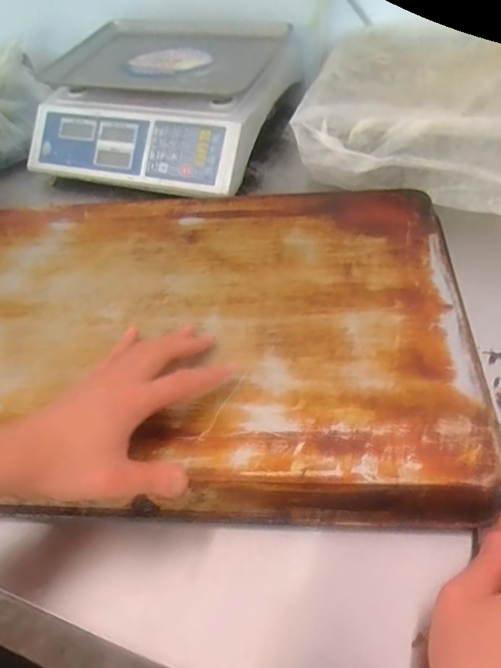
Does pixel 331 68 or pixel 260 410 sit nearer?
pixel 260 410

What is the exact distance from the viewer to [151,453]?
39.5cm

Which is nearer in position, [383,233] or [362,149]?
[383,233]

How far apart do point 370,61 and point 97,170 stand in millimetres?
429

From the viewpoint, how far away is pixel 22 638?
1.111m

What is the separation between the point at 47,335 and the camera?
19.71 inches

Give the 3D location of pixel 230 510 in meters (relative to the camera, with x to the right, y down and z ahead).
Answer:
(-0.016, 0.143, 0.400)

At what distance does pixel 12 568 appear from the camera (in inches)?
19.08

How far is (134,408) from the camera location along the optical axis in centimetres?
38.9

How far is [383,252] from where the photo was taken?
20.45 inches

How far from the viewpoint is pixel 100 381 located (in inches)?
16.74

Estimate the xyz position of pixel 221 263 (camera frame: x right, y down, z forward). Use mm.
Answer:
(-31, -76, 534)

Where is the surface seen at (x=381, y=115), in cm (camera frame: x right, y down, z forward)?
(15.2, -25.3, 57.5)

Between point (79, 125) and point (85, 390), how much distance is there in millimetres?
468

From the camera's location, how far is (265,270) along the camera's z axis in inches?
20.49

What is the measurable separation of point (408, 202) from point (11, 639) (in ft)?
4.033

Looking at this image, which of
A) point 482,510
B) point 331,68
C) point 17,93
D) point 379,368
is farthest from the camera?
point 17,93

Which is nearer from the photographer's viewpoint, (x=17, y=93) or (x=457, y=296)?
(x=457, y=296)

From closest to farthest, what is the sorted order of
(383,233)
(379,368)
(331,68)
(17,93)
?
(379,368), (383,233), (331,68), (17,93)

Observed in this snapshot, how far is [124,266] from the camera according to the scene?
0.549 metres

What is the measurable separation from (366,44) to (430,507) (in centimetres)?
66.4

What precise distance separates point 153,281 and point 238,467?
0.772ft

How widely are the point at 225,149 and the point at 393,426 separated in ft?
1.420
